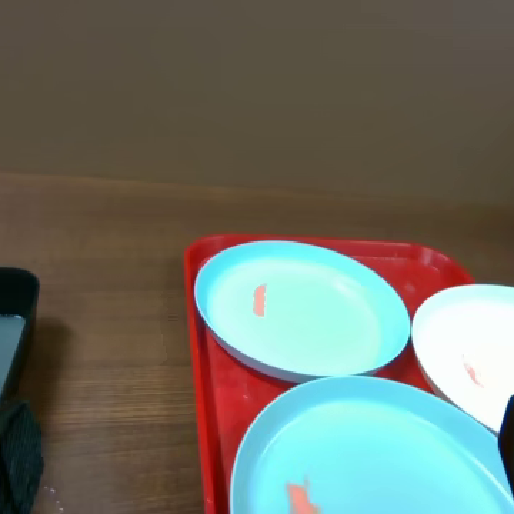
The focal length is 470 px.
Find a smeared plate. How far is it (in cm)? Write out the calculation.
Position in the image: (303, 313)
Opposite edges: (200, 311), (406, 311)
Span in the image = 406 - 200 = 206 px
True span ~ 17.8 cm
Distance from the camera = focal length * true span / span in the image = 470 * 17.8 / 206 = 40.6 cm
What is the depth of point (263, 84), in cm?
56.8
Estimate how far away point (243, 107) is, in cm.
57.9
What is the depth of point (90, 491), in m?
0.251
